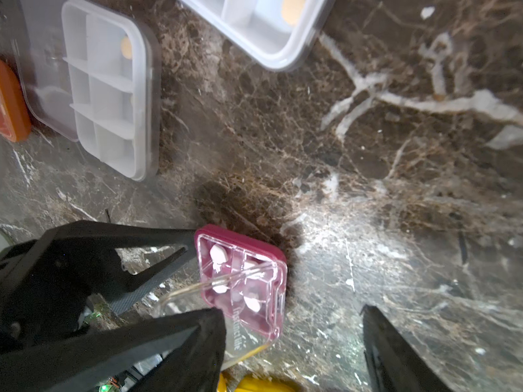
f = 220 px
**Left/right offset of the open white pillbox at [110, 102] with respect to the end effector? I need it in centimetres.**
With respect to the gripper tips, the lateral displacement of the open white pillbox at [110, 102] is 12.4 cm left.

**Determine if the maroon pillbox at [243, 282] is positioned left of the end effector. Reply YES or NO.**
YES

**How far do you have to raise or lower the gripper, in its own frame, to point straight at the open white pillbox at [110, 102]? I need it in centimetres.**
To bring the jaws onto the open white pillbox at [110, 102] vertically in the wrist view, the gripper should travel 7.4 cm up.

**How far ahead along the tool axis is the open white pillbox at [110, 102] from the TCP? I need it in centimetres.**
The open white pillbox at [110, 102] lies ahead of the gripper tips, along the gripper axis, by 9.4 cm.

